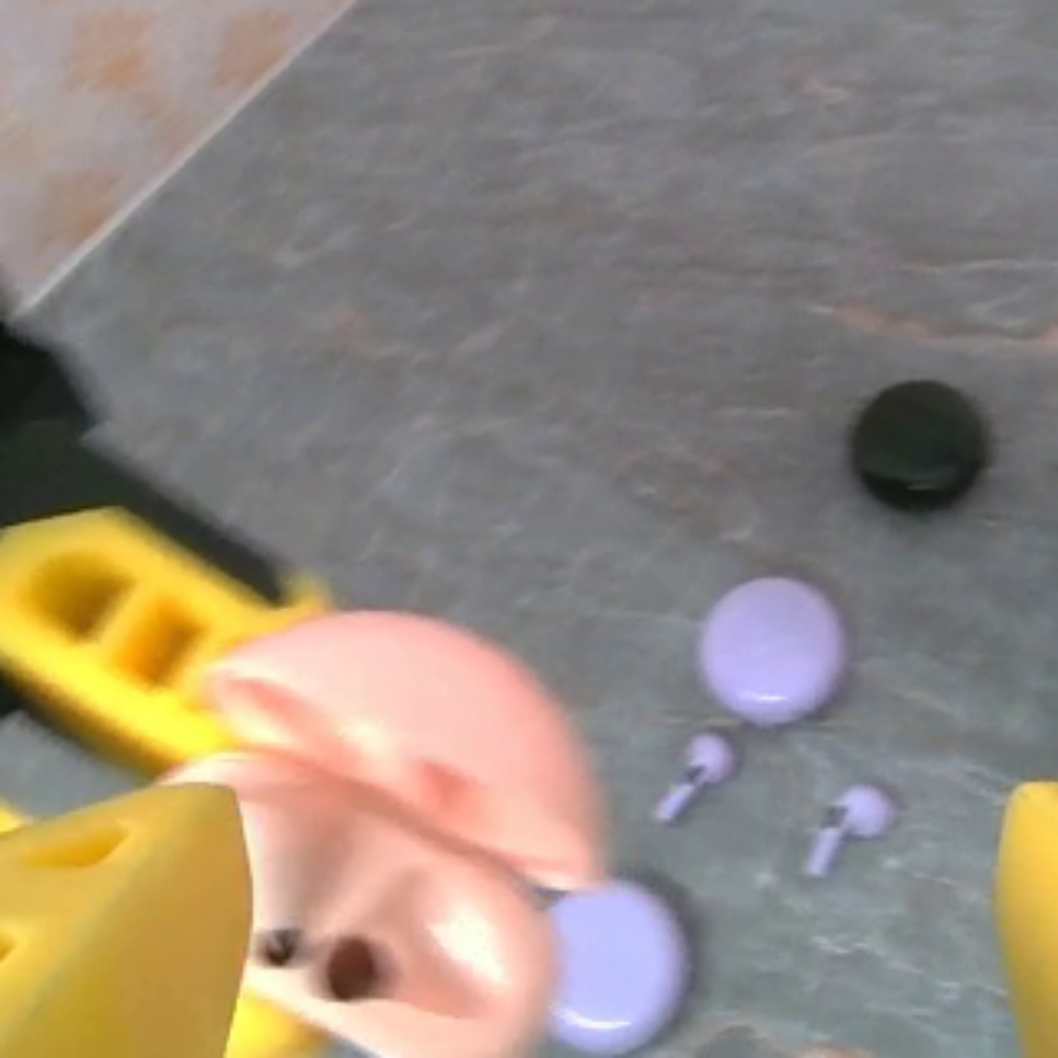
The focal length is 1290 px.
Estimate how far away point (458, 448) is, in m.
0.53
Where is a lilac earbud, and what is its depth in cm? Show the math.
Pixel: (862, 813)
Opposite edges: (805, 871), (884, 792)
Size in the image = sqrt((884 - 805)^2 + (871 - 792)^2) = 112 px
Physical size: about 3.4 cm
Distance = focal length * physical size / size in the image = 1290 * 3.4 / 112 = 39.2 cm
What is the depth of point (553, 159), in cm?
61.3
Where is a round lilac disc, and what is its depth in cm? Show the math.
Pixel: (777, 632)
Opposite edges: (701, 652), (846, 652)
Size in the image = 846 - 701 = 145 px
Physical size: about 4.8 cm
Distance = focal length * physical size / size in the image = 1290 * 4.8 / 145 = 42.7 cm
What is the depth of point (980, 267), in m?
0.50
